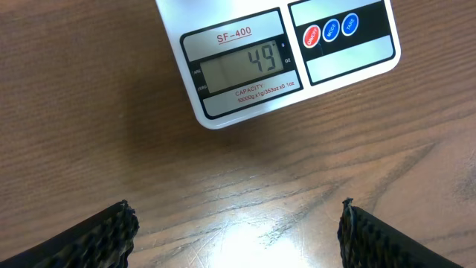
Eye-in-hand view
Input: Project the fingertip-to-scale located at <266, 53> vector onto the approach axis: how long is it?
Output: approx. 3.6 inches
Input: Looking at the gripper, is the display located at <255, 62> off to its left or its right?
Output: right
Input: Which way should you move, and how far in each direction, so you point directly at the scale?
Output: right by 0.7 inches / up by 2.0 inches
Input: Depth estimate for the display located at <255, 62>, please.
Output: approx. 6.1 inches
